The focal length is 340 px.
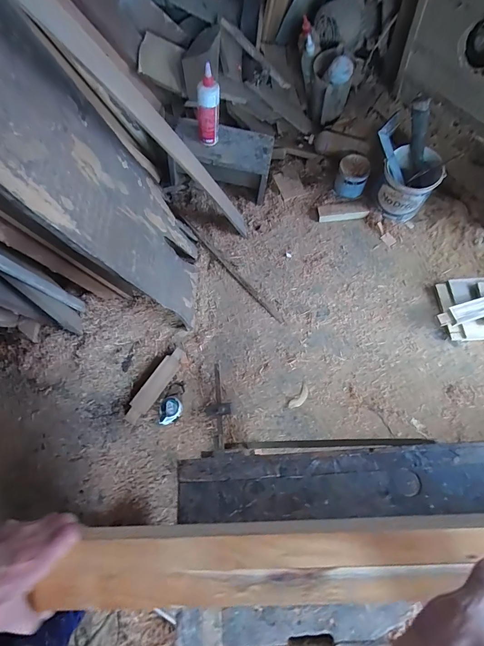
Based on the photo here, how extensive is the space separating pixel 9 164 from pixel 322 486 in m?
0.733

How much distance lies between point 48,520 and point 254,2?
2085mm

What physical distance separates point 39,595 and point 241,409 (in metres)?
0.693

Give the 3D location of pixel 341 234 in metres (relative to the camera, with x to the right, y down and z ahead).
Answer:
(0.375, -0.332, 1.268)

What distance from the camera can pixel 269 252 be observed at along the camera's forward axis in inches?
48.91

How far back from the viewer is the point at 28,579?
34.4cm

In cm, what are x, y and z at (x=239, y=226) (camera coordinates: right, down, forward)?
(-0.9, -35.3, 122.9)

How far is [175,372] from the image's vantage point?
3.468ft

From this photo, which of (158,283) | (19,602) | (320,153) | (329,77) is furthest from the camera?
(320,153)

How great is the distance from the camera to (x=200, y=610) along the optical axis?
1.467ft

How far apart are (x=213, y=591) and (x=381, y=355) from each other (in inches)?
34.83

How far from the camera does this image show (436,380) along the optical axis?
3.442 feet

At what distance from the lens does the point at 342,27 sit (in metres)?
1.332

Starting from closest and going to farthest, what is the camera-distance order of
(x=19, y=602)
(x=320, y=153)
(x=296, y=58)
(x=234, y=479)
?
(x=19, y=602), (x=234, y=479), (x=320, y=153), (x=296, y=58)

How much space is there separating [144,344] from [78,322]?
0.733 ft

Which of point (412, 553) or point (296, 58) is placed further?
point (296, 58)

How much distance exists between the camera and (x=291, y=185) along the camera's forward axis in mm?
1377

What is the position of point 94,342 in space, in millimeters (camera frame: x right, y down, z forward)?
(-473, 63, 1082)

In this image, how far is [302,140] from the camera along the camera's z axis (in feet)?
4.594

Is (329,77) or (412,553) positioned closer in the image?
(412,553)

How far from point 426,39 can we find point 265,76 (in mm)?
549

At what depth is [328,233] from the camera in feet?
4.178
